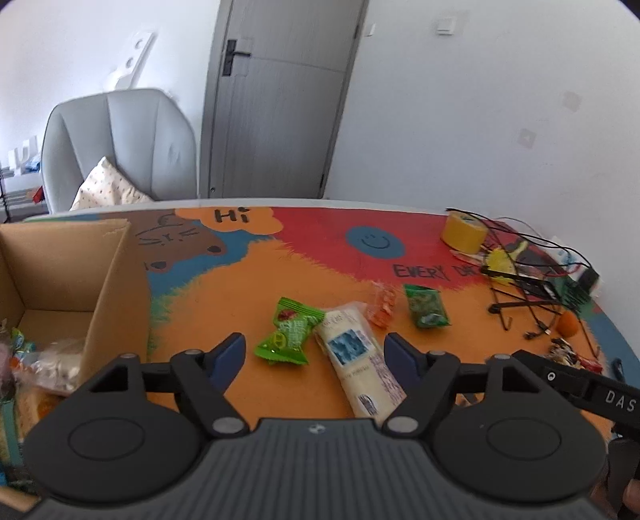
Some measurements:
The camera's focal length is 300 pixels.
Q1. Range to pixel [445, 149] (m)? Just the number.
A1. 0.99

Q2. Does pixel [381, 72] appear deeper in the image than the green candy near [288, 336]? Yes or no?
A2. Yes.

